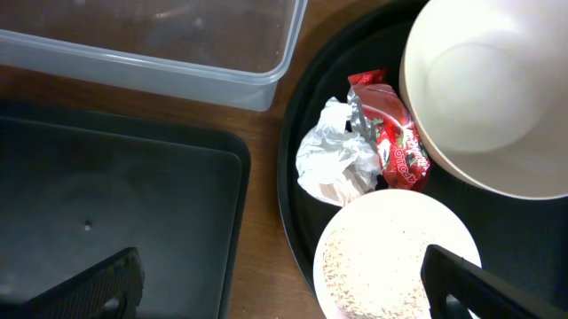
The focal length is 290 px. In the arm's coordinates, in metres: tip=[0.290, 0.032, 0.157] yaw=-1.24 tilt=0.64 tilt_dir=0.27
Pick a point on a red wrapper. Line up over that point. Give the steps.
Red wrapper: at (403, 156)
Where the gripper would land: (274, 230)
Offset right in the picture: about 0.105 m
Offset up in the picture: about 0.063 m
Picture right, in the arm's axes = (cos(yaw), sin(yaw)) = (cos(-1.24), sin(-1.24)) = (0.325, -0.946)
Picture up, in the arm's axes = (-sin(yaw), cos(yaw)) = (0.946, 0.325)
Move = offset right * picture right + offset up * picture up = 0.105 * (0.325, -0.946) + 0.063 * (0.946, 0.325) = (0.094, -0.079) m
New position = tip + move = (0.290, 0.032) + (0.094, -0.079) = (0.384, -0.047) m
Distance to move = sqrt(0.094^2 + (-0.079)^2) = 0.123 m
Lined up to begin with (within 0.02 m)? 0.123 >= 0.02, so no
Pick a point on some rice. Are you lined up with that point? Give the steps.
Rice: at (374, 258)
Where the gripper would land: (274, 230)
Offset right in the picture: about 0.076 m
Offset up in the picture: about -0.018 m
Picture right, in the arm's axes = (cos(yaw), sin(yaw)) = (cos(-1.24), sin(-1.24)) = (0.325, -0.946)
Picture up, in the arm's axes = (-sin(yaw), cos(yaw)) = (0.946, 0.325)
Move = offset right * picture right + offset up * picture up = 0.076 * (0.325, -0.946) + (-0.018) * (0.946, 0.325) = (0.008, -0.078) m
New position = tip + move = (0.290, 0.032) + (0.008, -0.078) = (0.298, -0.046) m
Distance to move = sqrt(0.008^2 + (-0.078)^2) = 0.078 m
Lined up (within 0.02 m)? 0.078 >= 0.02, so no
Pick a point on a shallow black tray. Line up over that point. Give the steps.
Shallow black tray: at (517, 227)
Where the gripper would land: (274, 230)
Offset right in the picture: about 0.230 m
Offset up in the picture: about 0.005 m
Picture right, in the arm's axes = (cos(yaw), sin(yaw)) = (cos(-1.24), sin(-1.24)) = (0.325, -0.946)
Picture up, in the arm's axes = (-sin(yaw), cos(yaw)) = (0.946, 0.325)
Move = offset right * picture right + offset up * picture up = 0.230 * (0.325, -0.946) + 0.005 * (0.946, 0.325) = (0.079, -0.216) m
New position = tip + move = (0.290, 0.032) + (0.079, -0.216) = (0.369, -0.184) m
Distance to move = sqrt(0.079^2 + (-0.216)^2) = 0.230 m
Lined up to begin with (within 0.02 m)? 0.230 >= 0.02, so no
